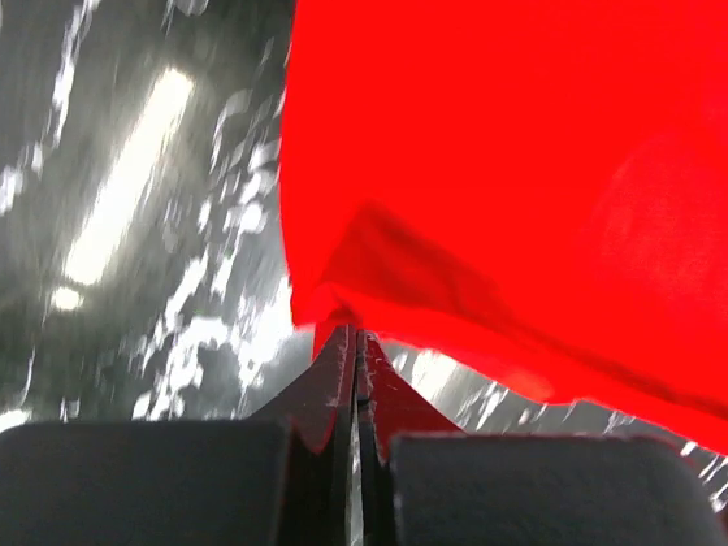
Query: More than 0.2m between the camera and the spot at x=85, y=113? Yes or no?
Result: yes
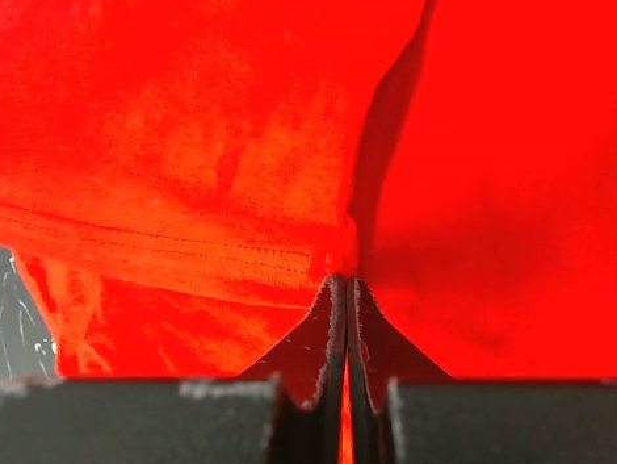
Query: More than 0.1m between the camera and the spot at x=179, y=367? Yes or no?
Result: yes
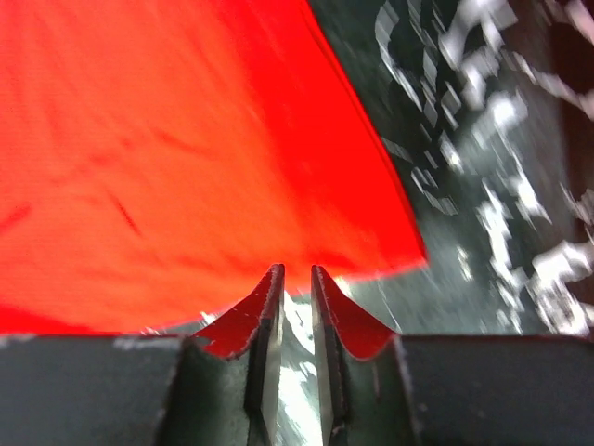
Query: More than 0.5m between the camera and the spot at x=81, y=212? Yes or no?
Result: no
